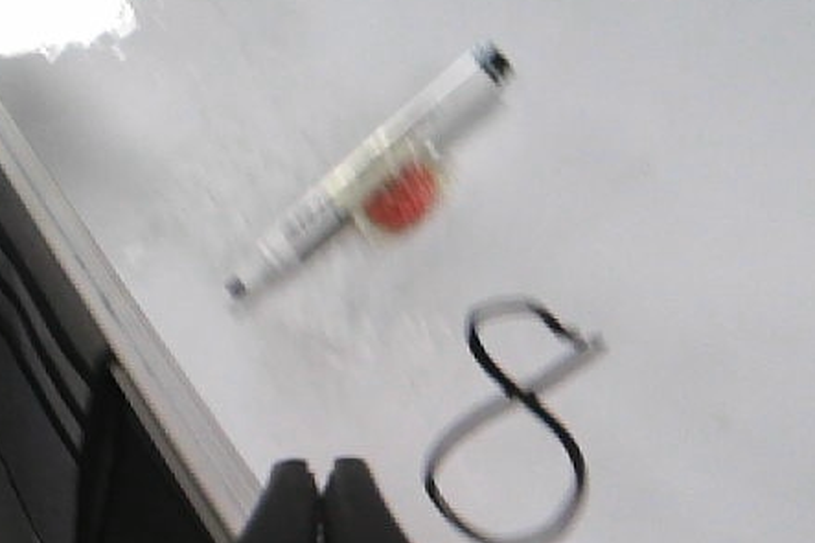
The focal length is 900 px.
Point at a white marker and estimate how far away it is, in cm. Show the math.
Position in the image: (470, 83)
Opposite edges: (231, 291), (503, 55)
Size in pixels = sqrt((503 - 231)**2 + (291 - 55)**2) = 360 px
Physical size ~ 14.2 cm
Depth = focal length * physical size / size in pixels = 900 * 14.2 / 360 = 35.5 cm
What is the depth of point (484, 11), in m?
0.352
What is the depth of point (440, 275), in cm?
32.3
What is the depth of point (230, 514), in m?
0.326
